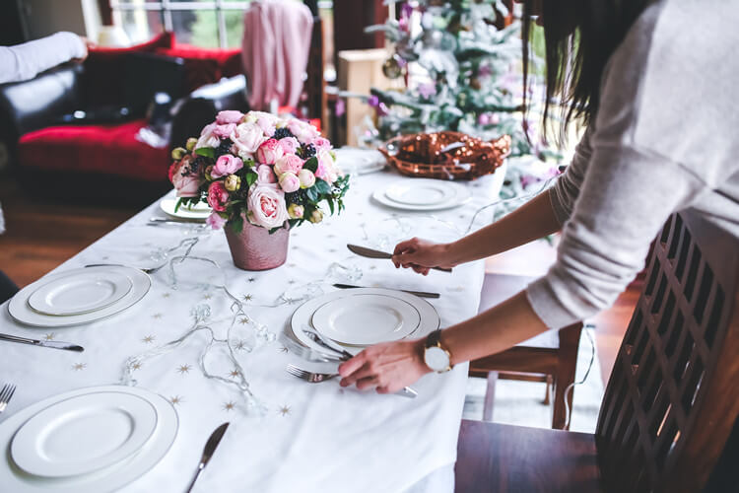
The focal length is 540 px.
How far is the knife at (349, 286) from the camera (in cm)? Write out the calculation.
Edges: (332, 285), (440, 296)
Real size parallel to the image plane ≈ 19.1 cm
Size in pixels = √((440 − 332)² + (296 − 285)²) = 109 px
Depth = focal length × real size ÷ size in pixels = 540 × 19.1 ÷ 109 = 94.6 cm
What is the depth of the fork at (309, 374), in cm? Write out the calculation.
Edges: (287, 366), (337, 376)
Real size parallel to the image plane ≈ 7.0 cm
Size in pixels = √((337 − 287)² + (376 − 366)²) = 51 px
Depth = focal length × real size ÷ size in pixels = 540 × 7.0 ÷ 51 = 74.1 cm
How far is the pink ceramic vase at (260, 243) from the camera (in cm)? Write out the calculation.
Edges: (223, 232), (289, 232)
Real size parallel to the image plane ≈ 12.6 cm
Size in pixels = 289 − 223 = 66 px
Depth = focal length × real size ÷ size in pixels = 540 × 12.6 ÷ 66 = 103.1 cm
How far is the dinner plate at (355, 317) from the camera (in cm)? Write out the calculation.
Edges: (293, 338), (430, 303)
Real size parallel to the image plane ≈ 22.9 cm
Size in pixels = √((430 − 293)² + (338 − 303)²) = 141 px
Depth = focal length × real size ÷ size in pixels = 540 × 22.9 ÷ 141 = 87.7 cm
